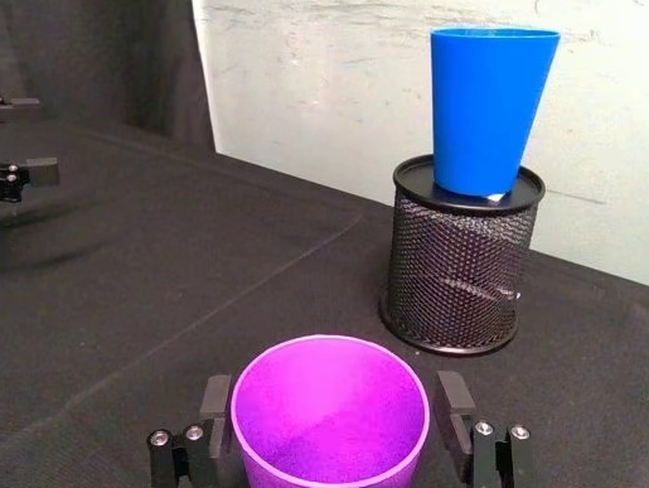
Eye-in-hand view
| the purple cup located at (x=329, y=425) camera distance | 0.199 m |
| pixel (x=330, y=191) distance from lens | 0.532 m |
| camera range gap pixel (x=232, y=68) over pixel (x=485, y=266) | 0.700 m |
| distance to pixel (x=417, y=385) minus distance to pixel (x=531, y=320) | -0.182 m |
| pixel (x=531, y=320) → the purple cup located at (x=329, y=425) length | 0.195 m |
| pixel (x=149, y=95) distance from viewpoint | 0.911 m |
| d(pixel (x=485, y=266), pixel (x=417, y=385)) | 0.138 m |
